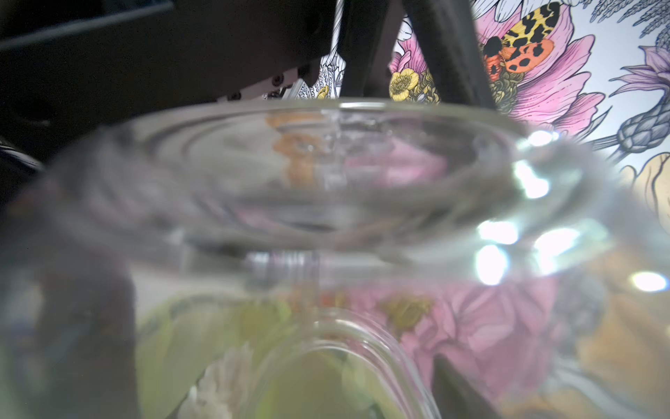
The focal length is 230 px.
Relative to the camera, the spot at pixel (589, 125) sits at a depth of 0.310 m.
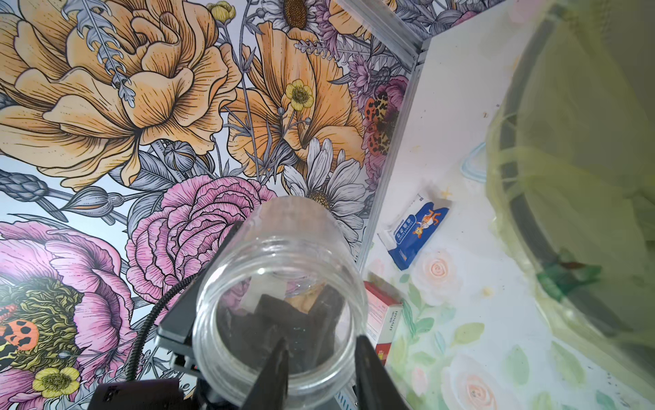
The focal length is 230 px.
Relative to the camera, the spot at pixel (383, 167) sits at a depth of 0.582 m.
